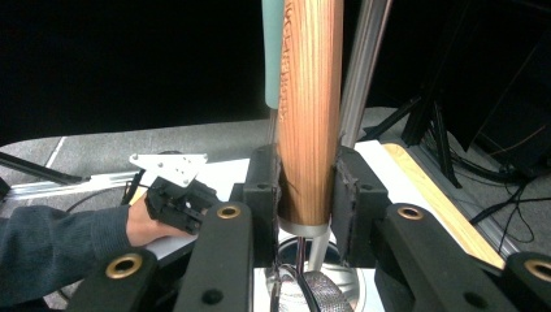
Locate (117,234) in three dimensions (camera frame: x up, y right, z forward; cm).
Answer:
(-10.7, -21.3, 38.0)

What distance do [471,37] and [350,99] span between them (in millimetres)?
1304

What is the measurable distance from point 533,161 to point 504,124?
0.207m

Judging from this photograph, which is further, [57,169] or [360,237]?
[57,169]

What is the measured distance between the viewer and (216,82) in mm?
1307

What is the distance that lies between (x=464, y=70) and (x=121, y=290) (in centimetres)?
154.6

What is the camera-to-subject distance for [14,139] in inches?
48.93

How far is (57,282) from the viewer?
379 mm

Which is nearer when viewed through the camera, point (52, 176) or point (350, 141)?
point (350, 141)

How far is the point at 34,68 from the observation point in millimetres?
1060

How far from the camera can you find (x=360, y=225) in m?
0.078

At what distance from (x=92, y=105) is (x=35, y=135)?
12.01 inches

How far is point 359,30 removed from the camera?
0.165 meters

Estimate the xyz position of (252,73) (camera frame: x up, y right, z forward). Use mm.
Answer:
(384, -104, 1324)

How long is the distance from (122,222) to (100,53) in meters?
0.971

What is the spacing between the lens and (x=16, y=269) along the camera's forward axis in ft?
1.156

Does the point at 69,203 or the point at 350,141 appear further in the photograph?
the point at 69,203

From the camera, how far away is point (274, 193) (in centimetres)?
7.8

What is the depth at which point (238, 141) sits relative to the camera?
5.102 ft

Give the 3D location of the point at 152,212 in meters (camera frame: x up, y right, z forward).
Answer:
(-0.074, -0.159, 0.366)

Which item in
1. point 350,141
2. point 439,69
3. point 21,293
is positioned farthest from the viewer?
point 439,69

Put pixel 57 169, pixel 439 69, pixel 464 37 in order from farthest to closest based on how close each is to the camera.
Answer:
pixel 57 169 > pixel 439 69 > pixel 464 37

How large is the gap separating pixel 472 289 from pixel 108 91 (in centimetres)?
140.9
